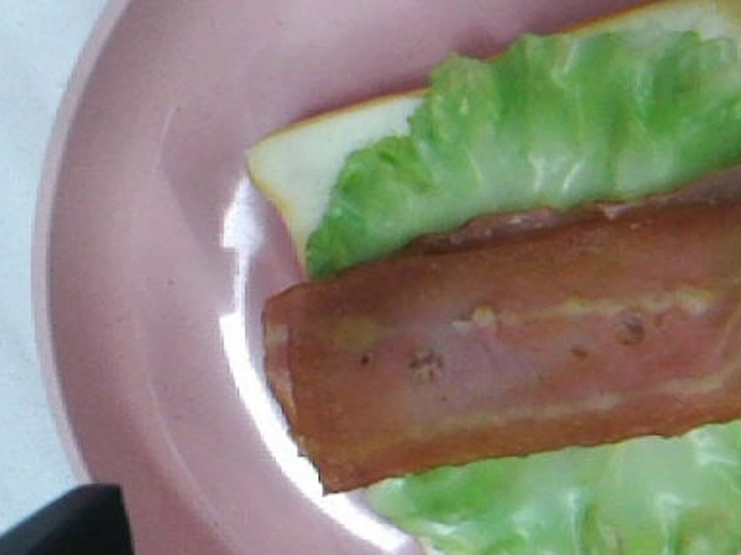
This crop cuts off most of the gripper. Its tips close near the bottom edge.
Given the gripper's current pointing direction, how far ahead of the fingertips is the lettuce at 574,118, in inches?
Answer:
Roughly 3.1in.
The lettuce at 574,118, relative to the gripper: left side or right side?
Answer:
Right.
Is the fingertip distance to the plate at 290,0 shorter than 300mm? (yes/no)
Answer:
Yes.
